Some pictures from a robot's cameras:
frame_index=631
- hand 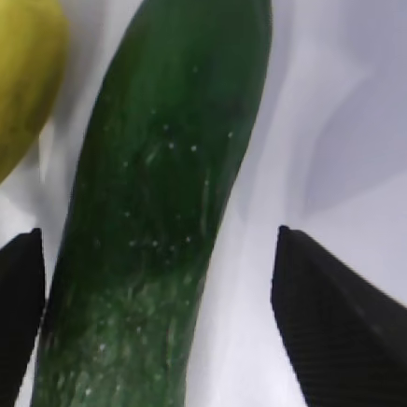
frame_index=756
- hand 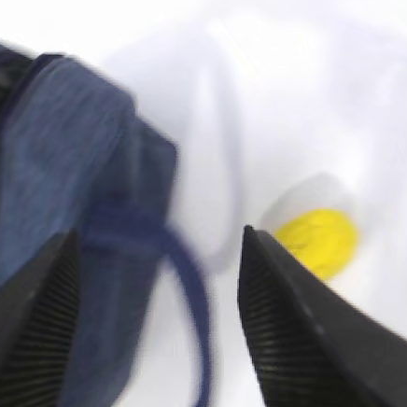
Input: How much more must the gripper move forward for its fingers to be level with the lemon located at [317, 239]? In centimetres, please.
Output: The remaining forward travel before the fingers are even with the lemon located at [317, 239] is 15.8 centimeters.
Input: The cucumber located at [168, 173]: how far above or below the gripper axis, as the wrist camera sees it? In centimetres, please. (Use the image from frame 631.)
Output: Viewed through the wrist-mounted camera, the cucumber located at [168, 173] is displaced vertically from the gripper's boresight by 2.9 centimeters up.
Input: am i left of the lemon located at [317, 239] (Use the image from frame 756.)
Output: yep
